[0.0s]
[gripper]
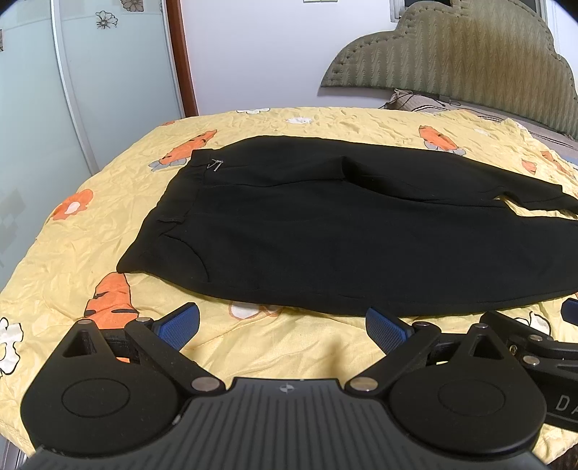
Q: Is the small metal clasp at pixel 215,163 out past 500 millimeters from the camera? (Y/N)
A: N
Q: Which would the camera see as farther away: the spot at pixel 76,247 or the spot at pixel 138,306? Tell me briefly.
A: The spot at pixel 76,247 is deeper.
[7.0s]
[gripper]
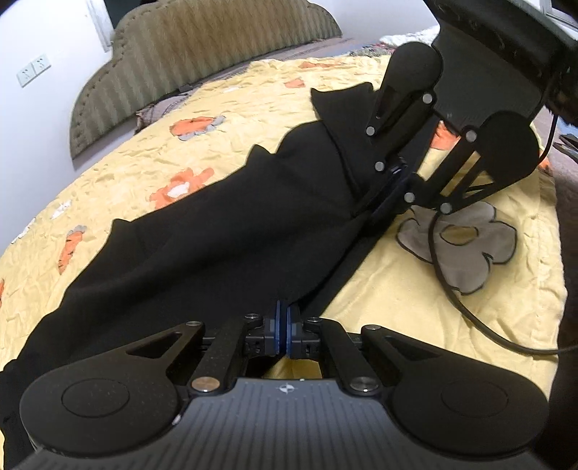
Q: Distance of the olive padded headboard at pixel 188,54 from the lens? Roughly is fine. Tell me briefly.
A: 1074 millimeters.
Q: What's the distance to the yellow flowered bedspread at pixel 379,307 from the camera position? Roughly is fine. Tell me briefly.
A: Roughly 150 millimeters from the viewpoint.
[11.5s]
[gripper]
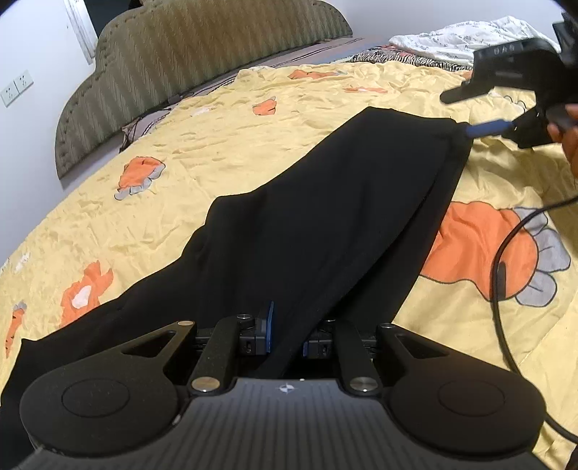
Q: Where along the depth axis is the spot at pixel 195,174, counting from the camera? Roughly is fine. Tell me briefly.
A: Close to 326 millimeters.
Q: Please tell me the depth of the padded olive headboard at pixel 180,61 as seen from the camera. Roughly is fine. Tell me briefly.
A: Roughly 1000 millimeters from the viewpoint.
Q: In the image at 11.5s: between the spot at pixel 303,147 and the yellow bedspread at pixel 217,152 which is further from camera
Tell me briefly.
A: The farther one is the yellow bedspread at pixel 217,152.
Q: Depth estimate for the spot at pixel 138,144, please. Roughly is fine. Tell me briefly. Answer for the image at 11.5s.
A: The spot at pixel 138,144 sits about 577 millimeters away.
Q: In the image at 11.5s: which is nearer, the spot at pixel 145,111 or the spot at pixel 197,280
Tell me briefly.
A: The spot at pixel 197,280, by the look of it.
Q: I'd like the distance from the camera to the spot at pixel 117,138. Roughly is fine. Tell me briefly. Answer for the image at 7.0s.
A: Looks like 1059 millimeters.
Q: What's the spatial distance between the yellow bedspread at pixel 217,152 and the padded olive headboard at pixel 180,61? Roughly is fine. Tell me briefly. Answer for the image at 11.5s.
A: They're about 1060 millimeters apart.
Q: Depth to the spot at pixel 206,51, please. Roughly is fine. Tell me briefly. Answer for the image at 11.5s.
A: Around 1052 millimeters.
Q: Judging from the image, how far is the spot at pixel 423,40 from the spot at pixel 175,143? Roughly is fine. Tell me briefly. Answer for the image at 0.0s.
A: Roughly 1260 millimeters in a straight line.
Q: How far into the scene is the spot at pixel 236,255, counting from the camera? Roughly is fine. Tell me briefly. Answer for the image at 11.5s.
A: 191 millimeters or so.
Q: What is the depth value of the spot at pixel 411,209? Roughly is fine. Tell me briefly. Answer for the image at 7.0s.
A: That's 199 millimeters.
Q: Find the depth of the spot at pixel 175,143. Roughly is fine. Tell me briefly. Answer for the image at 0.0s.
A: The depth is 569 millimeters.
